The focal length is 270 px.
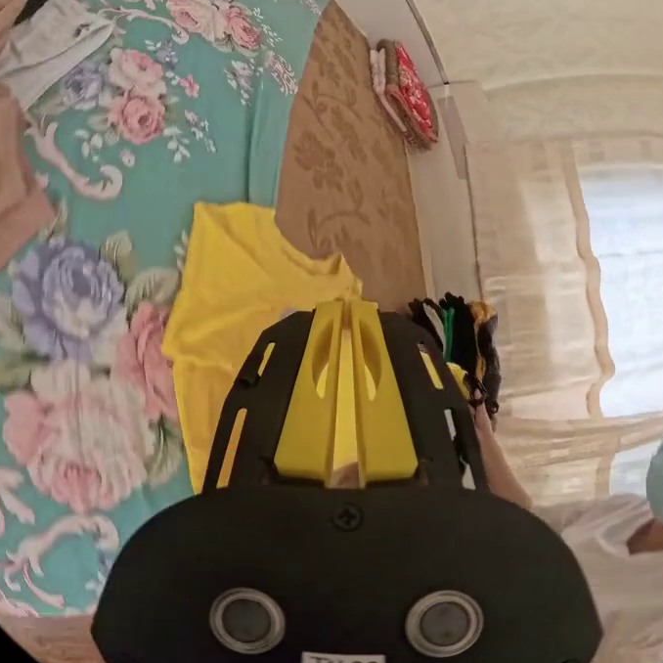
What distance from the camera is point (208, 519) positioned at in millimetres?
50

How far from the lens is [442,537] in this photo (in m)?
0.045

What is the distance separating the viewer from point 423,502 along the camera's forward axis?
0.168 feet

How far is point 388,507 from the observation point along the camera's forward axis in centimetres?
5.1

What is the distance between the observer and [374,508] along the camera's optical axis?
0.051m

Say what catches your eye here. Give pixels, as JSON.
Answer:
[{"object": "brown patterned blanket", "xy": [349, 170]}, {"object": "teal floral sheet", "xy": [124, 151]}, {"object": "yellow t-shirt", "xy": [237, 292]}]

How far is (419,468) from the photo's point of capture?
2.54 inches

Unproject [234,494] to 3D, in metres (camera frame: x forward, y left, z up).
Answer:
(0.055, 0.022, -0.037)

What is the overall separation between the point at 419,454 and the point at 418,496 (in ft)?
0.051

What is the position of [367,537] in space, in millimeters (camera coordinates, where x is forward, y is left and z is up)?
(47, -6, -42)

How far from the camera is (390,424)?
0.074m

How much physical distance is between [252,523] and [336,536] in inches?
0.70

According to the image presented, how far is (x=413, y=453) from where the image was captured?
0.221 ft
